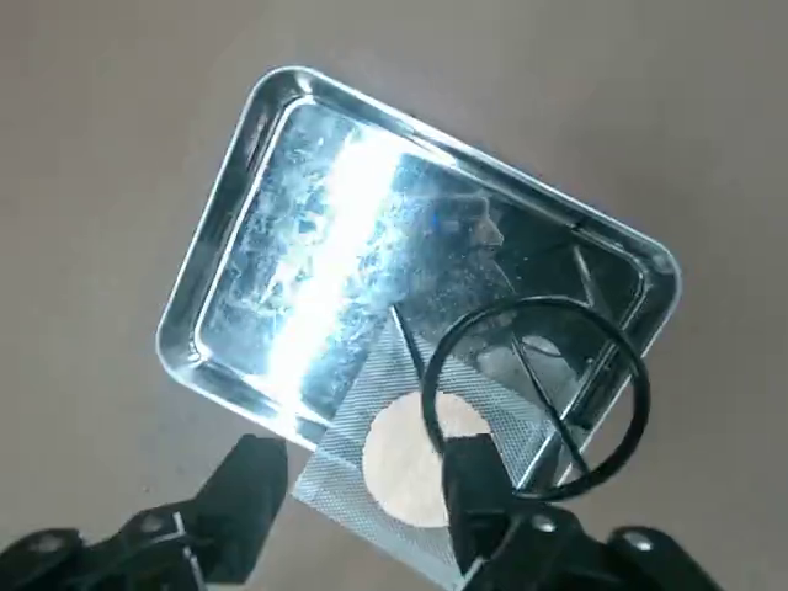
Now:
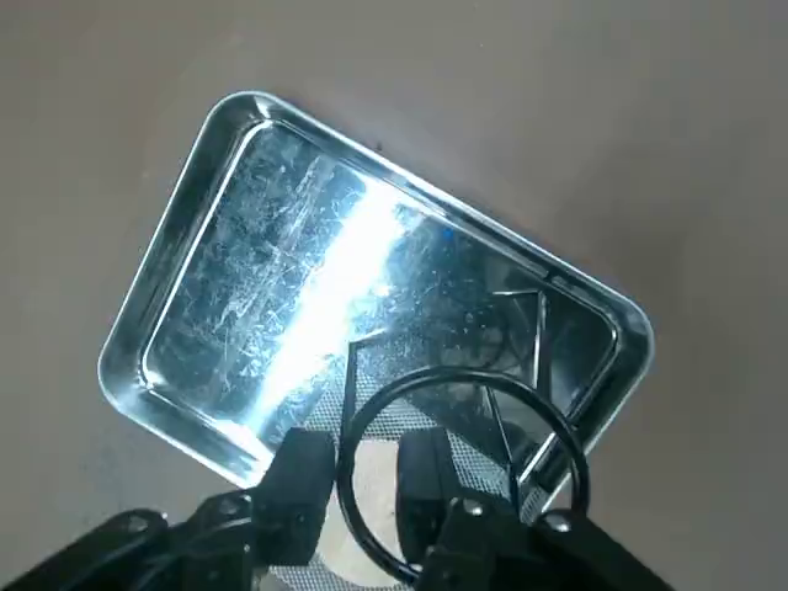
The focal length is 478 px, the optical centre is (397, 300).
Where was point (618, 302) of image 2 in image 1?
[645, 244]
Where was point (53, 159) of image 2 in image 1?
[97, 146]
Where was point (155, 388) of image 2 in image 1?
[209, 360]
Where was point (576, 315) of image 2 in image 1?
[605, 262]
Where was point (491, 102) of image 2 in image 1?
[517, 66]
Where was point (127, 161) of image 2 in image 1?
[169, 144]
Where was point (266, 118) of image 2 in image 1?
[305, 93]
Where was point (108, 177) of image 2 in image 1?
[152, 160]
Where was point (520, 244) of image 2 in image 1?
[548, 195]
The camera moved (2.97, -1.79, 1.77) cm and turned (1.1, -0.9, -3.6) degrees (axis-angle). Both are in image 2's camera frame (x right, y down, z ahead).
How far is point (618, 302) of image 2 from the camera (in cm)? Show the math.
Same point in image 1: (645, 244)
Lens distortion: small
Corrected for the turn = (645, 244) rotated by (-1.1, 0.9, 3.6) degrees = (657, 269)
Shift in x = 657 − 618 = 39 px
Pixels from centre = 657 − 397 = 260 px
Depth = (focal length × move right − pixels from centre × move ahead) / shift = (478 × 2.97 − 260 × 1.77) / 39 = (1419.66 − 460.2) / 39 = 959.46 / 39 = 24.6 cm
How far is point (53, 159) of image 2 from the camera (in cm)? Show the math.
Same point in image 1: (97, 146)
Lens distortion: small
Corrected for the turn = (97, 146) rotated by (-1.1, 0.9, 3.6) degrees = (119, 140)
Shift in x = 119 − 53 = 66 px
Pixels from centre = 119 − 397 = -278 px
Depth = (focal length × move right − pixels from centre × move ahead) / shift = (478 × 2.97 − (-278) × 1.77) / 66 = (1419.66 − (-492.06)) / 66 = 1911.72 / 66 = 29.0 cm
